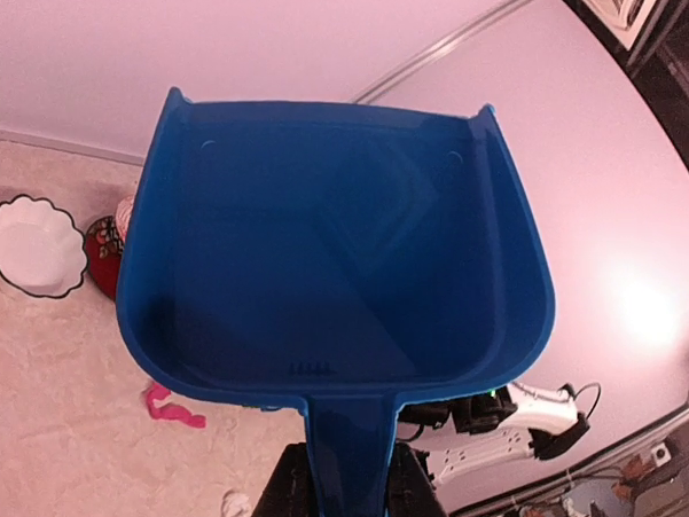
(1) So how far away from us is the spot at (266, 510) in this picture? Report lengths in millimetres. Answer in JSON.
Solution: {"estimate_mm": 65}
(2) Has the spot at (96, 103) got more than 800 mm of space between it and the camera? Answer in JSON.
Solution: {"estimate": false}
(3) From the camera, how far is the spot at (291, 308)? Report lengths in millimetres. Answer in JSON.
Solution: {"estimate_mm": 121}
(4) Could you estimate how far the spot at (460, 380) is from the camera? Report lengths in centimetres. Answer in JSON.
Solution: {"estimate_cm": 10.3}
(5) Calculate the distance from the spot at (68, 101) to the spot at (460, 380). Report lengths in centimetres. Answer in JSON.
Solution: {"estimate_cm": 63.5}
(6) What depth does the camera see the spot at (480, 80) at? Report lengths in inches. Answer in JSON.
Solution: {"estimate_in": 33.0}
